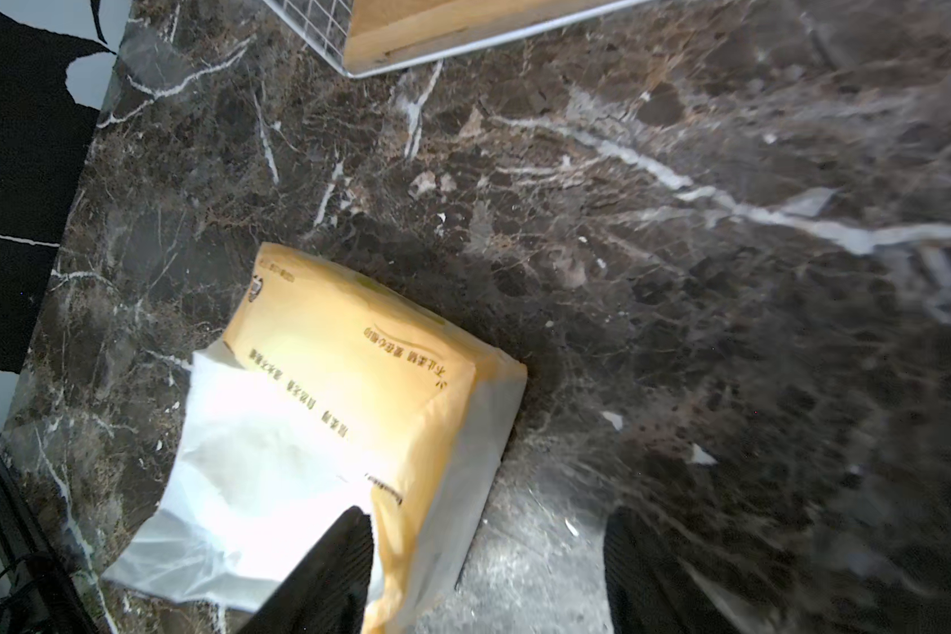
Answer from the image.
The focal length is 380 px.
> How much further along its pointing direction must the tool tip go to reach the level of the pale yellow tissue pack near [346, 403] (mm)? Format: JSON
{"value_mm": 36}
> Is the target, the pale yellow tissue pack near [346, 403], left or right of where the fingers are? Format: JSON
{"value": "left"}
